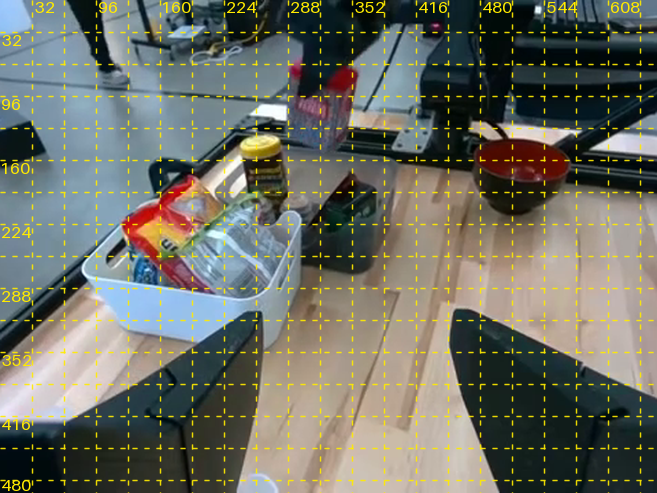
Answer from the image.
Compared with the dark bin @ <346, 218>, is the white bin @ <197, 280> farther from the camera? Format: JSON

{"estimate": false}

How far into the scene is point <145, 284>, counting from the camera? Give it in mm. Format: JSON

{"estimate_mm": 397}

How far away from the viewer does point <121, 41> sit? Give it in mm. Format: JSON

{"estimate_mm": 4877}

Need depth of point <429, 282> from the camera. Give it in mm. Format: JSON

{"estimate_mm": 497}

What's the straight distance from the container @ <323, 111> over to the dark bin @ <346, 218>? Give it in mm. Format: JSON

{"estimate_mm": 114}

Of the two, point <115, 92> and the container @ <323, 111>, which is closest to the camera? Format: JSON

{"estimate": "container @ <323, 111>"}

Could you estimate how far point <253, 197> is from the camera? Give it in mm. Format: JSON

{"estimate_mm": 430}

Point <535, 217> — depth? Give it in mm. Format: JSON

{"estimate_mm": 584}

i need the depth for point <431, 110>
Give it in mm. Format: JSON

{"estimate_mm": 657}

